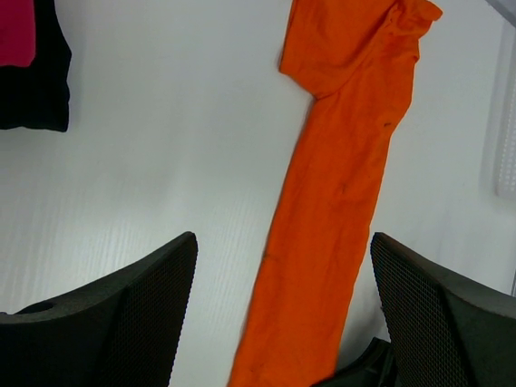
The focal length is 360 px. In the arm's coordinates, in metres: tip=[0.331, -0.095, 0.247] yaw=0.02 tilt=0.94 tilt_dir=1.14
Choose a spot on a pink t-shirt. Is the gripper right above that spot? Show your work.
Pink t-shirt: pixel (16, 1)
Going straight down, the gripper lands at: (161, 203)
Offset right in the picture ≈ -0.099 m
Offset up in the picture ≈ 0.129 m
Picture right, in the arm's axes = (cos(yaw), sin(yaw)) = (cos(0.02), sin(0.02)) = (1.000, 0.020)
Picture up, in the arm's axes = (-sin(yaw), cos(yaw)) = (-0.020, 1.000)
Move = offset right × picture right + offset up × picture up = -0.099 × (1.000, 0.020) + 0.129 × (-0.020, 1.000) = (-0.102, 0.127) m
Goal = tip + move = (0.331, -0.095) + (-0.102, 0.127) = (0.229, 0.032) m
Length of the move = √((-0.102)² + 0.127²) = 0.163 m
Lined up (within 0.02 m)? 0.163 ≥ 0.02, so no
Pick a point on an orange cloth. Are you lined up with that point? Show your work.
Orange cloth: pixel (355, 30)
Going straight down, the gripper lands at: (161, 203)
Offset right in the picture ≈ 0.224 m
Offset up in the picture ≈ 0.204 m
Picture right, in the arm's axes = (cos(yaw), sin(yaw)) = (cos(0.02), sin(0.02)) = (1.000, 0.020)
Picture up, in the arm's axes = (-sin(yaw), cos(yaw)) = (-0.020, 1.000)
Move = offset right × picture right + offset up × picture up = 0.224 × (1.000, 0.020) + 0.204 × (-0.020, 1.000) = (0.220, 0.208) m
Goal = tip + move = (0.331, -0.095) + (0.220, 0.208) = (0.551, 0.113) m
Length of the move = √(0.220² + 0.208²) = 0.303 m
Lined up (within 0.02 m)? 0.303 ≥ 0.02, so no
